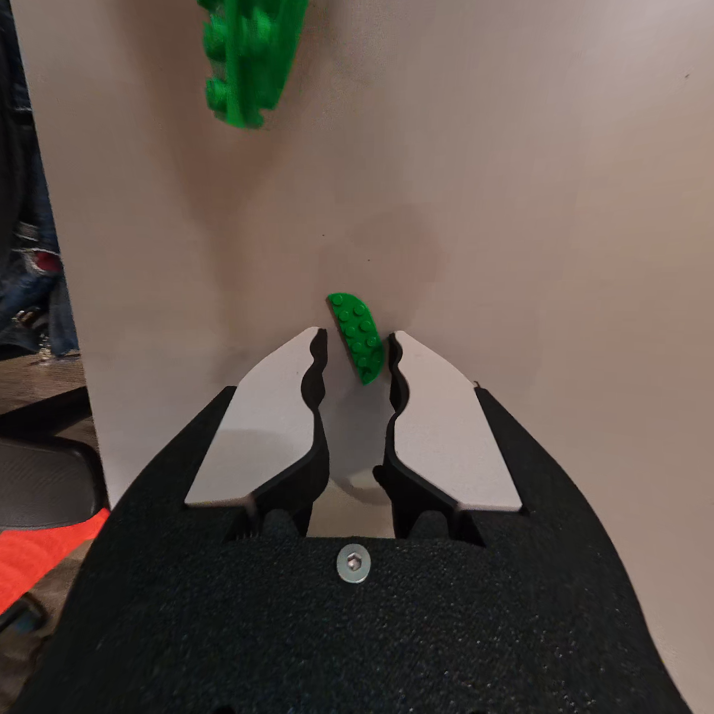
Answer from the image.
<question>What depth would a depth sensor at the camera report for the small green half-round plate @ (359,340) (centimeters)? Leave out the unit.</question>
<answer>14.6</answer>
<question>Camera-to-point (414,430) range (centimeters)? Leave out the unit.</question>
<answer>7.9</answer>
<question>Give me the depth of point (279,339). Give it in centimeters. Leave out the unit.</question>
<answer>15.6</answer>
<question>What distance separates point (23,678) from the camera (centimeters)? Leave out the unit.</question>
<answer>156.7</answer>
